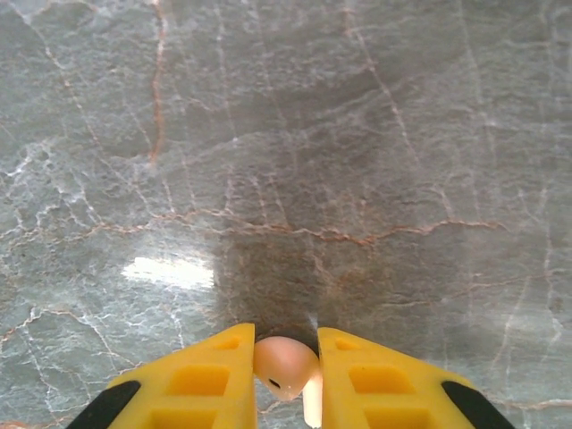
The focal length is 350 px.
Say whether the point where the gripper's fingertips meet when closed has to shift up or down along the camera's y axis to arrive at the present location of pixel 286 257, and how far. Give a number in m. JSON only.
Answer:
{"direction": "up", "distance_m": 0.024}

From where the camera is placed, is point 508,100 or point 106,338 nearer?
point 508,100

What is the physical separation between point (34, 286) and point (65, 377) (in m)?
0.032

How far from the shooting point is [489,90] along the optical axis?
2.79 inches

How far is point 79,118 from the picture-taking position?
80mm

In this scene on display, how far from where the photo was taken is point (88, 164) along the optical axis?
0.084m

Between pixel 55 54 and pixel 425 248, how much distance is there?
95mm

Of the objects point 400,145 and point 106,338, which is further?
point 106,338

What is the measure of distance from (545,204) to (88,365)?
131mm

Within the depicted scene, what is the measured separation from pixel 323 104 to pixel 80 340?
9.6 cm

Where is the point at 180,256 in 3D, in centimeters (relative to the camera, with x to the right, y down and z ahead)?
(-2.8, 1.2, 9.0)

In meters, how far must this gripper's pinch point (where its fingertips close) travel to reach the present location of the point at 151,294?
0.040

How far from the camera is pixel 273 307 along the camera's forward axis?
92 millimetres

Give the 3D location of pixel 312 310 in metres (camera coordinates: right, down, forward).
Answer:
(0.006, 0.026, 0.092)

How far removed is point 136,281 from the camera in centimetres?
9.3

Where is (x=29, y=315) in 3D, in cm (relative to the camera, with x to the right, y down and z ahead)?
(-7.6, 3.0, 10.1)

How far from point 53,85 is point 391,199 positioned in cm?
8.1

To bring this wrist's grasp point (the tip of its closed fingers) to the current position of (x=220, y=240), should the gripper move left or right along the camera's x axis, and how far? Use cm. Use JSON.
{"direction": "left", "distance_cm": 1.8}

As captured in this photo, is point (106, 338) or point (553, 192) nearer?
point (553, 192)

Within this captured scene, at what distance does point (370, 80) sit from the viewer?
0.072m

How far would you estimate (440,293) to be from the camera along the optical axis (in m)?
0.087

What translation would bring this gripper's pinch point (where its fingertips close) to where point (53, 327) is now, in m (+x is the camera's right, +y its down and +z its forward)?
(-0.070, -0.001, 0.008)

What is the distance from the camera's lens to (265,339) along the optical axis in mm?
93

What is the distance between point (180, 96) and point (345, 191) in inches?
1.67

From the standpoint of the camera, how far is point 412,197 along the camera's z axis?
0.079 metres
